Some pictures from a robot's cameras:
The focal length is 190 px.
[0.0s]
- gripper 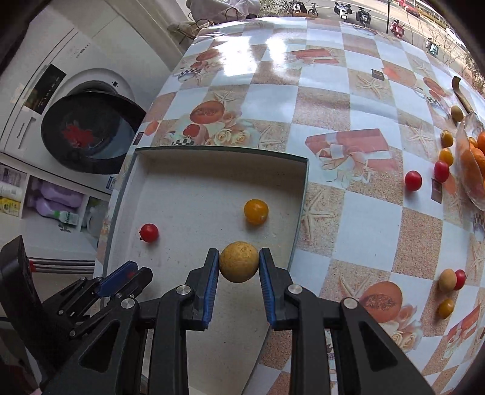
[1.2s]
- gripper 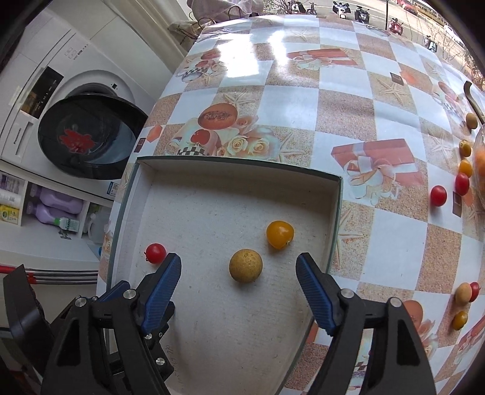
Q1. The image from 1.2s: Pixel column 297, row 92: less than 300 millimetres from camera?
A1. Yes.

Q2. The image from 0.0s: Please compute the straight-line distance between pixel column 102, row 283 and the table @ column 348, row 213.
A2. 250 millimetres.

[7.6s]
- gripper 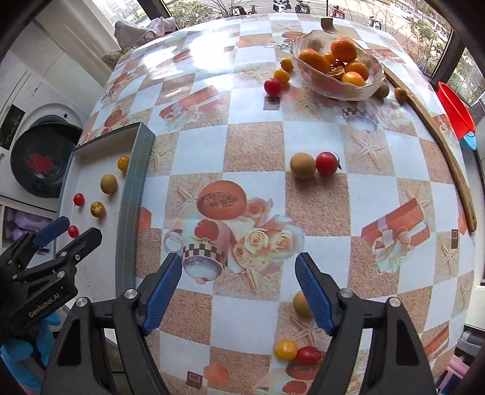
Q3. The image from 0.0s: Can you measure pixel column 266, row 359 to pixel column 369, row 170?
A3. 214 millimetres.

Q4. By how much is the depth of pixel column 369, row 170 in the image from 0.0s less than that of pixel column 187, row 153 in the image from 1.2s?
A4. 61 millimetres.

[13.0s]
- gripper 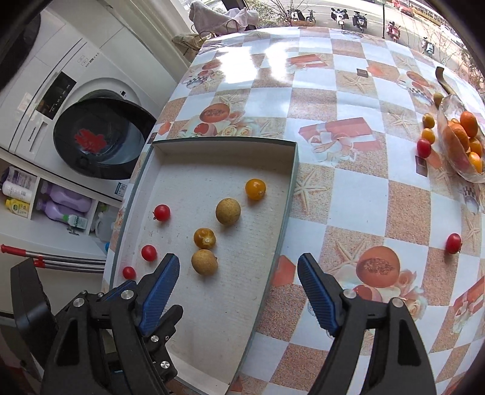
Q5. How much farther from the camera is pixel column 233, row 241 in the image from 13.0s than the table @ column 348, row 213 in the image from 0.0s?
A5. 48 millimetres.

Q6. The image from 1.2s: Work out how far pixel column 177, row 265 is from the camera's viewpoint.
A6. 104 millimetres.

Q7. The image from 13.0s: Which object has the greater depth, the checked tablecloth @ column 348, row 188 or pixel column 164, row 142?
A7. Pixel column 164, row 142.

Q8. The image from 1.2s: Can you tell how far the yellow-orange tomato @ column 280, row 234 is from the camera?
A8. 134 millimetres.

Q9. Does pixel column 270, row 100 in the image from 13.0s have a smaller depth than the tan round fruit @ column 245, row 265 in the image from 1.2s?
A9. No.

